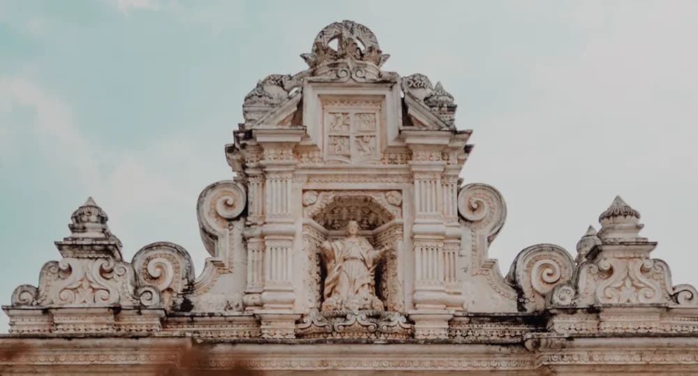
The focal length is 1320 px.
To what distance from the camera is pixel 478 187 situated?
16.7 meters

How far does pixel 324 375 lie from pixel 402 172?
9.76 ft

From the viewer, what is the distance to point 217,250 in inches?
644

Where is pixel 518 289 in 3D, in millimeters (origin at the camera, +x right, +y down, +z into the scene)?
(2084, 1250, 16219)

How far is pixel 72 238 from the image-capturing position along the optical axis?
1597 cm

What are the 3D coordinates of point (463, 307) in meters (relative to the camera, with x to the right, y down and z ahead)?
(1.39, 1.45, 16.00)

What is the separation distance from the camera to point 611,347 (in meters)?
15.1

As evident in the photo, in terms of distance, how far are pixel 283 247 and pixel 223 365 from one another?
5.78 ft

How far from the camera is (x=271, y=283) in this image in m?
15.9

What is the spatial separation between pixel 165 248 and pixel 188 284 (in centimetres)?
53

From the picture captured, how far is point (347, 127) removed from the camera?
16938 millimetres

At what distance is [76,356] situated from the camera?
1498 centimetres

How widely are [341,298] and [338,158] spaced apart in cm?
183

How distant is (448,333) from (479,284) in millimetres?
876

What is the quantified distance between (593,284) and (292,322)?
3661 mm

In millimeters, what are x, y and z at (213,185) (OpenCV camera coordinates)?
(-1710, -31, 16594)

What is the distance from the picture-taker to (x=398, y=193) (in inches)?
653

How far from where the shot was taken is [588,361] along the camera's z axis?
15078mm
